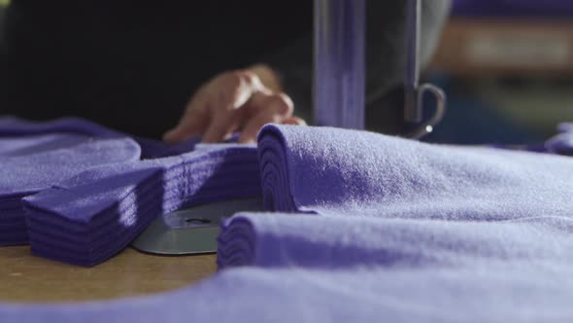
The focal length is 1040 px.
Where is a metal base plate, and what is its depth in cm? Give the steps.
Pixel: (191, 228)
Edge pixels: (135, 248), (261, 201)
Span in the image = sqrt((261 - 135)^2 + (248 - 201)^2) = 134 px
True span ≈ 11.0 cm
Depth = focal length * true span / span in the image = 1040 * 11.0 / 134 = 85.4 cm
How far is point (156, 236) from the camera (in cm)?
84.0
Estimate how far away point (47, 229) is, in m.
0.80
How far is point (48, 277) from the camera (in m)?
0.77
